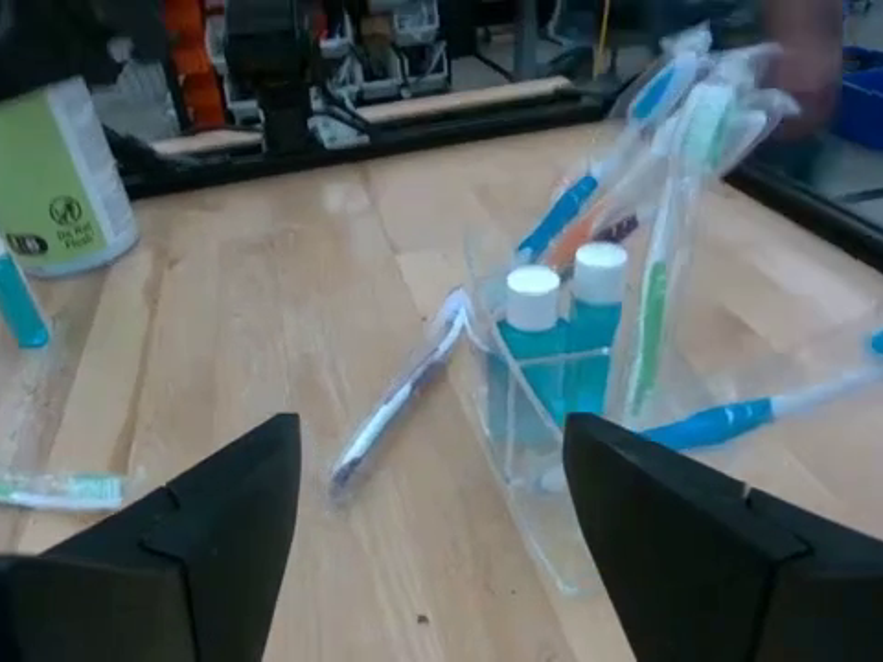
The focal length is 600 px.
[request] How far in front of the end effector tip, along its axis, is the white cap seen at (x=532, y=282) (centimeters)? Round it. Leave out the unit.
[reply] 14
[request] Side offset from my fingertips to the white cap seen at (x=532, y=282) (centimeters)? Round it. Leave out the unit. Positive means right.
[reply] 5
